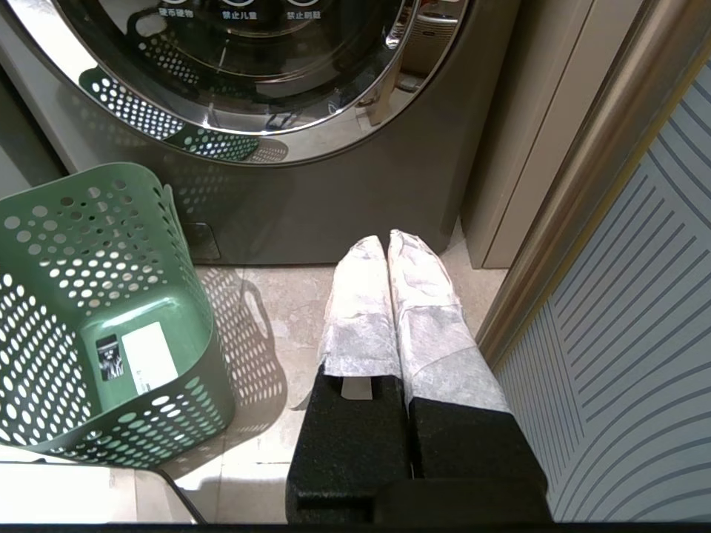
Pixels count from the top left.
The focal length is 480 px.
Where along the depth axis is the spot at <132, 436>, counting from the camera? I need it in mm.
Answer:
577mm
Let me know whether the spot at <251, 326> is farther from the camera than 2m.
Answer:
no
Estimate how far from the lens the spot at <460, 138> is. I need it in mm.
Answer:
716mm
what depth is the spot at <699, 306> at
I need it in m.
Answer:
0.26m
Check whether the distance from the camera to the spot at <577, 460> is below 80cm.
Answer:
yes
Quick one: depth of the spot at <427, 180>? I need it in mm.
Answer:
784mm
